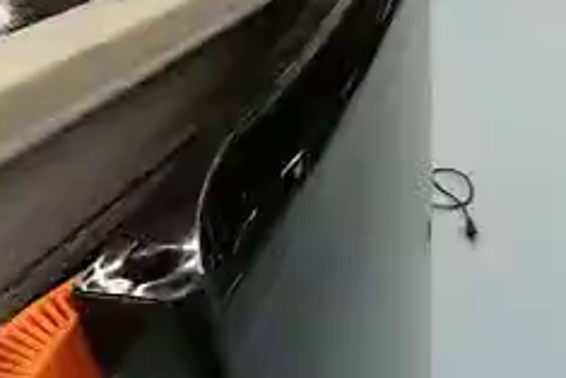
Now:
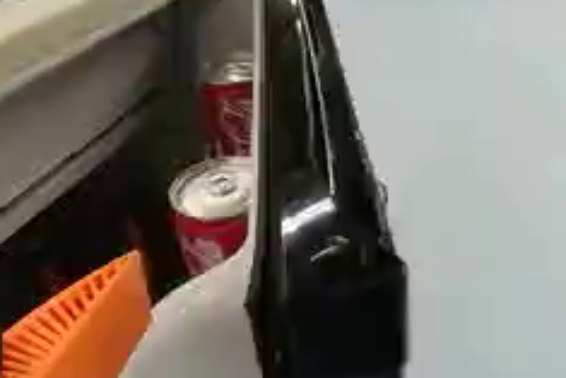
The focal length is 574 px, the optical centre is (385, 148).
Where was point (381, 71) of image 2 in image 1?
[468, 62]
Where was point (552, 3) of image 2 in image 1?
out of view
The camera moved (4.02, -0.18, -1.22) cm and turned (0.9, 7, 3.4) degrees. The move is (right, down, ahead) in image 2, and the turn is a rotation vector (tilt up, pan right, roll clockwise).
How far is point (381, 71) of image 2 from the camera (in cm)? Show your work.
In image 1: (468, 62)
Lens distortion: small
Without the rotation = (468, 62) rotated by (-0.9, -7, -3.4) degrees = (392, 69)
Parallax in x = 392 - 381 = 11 px
Pixels from centre = 392 - 385 = 7 px
Depth = (focal length · move right - pixels from centre · move ahead) / parallax = (574 · 4.02 - 7 · (-1.22)) / 11 = (2307.48 - (-8.54)) / 11 = 2316.02 / 11 = 210.5 cm
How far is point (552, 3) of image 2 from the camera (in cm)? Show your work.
In image 1: out of view, so can't triangulate
Estimated depth ≈ 267.1 cm
